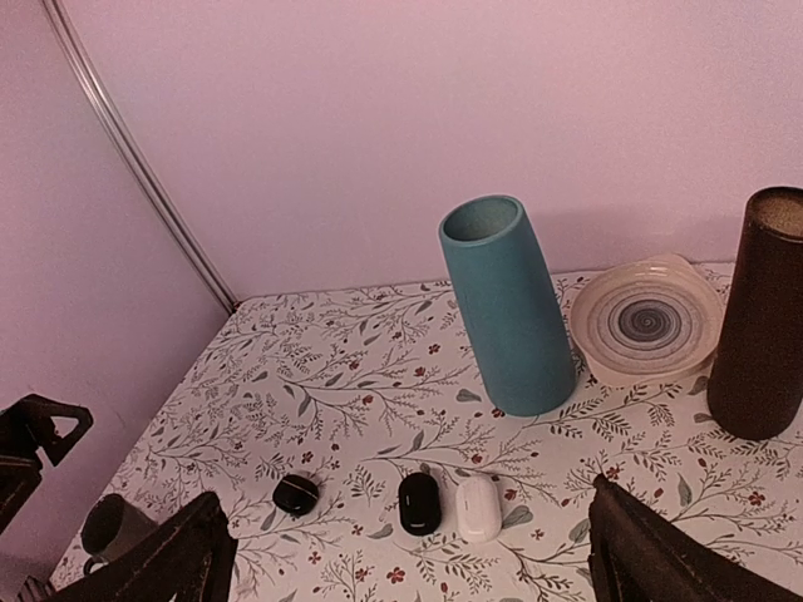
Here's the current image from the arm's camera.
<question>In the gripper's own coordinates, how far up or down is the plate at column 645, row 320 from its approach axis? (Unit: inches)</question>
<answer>Go 4.7 in down.</answer>
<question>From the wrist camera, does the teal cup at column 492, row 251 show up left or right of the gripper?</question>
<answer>Looks like right.</answer>
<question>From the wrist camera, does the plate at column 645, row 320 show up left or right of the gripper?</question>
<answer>Looks like right.</answer>
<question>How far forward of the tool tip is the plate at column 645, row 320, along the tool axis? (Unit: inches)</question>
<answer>About 12.5 in, forward only.</answer>
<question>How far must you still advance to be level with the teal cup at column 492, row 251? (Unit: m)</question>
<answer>Around 0.226 m forward.</answer>
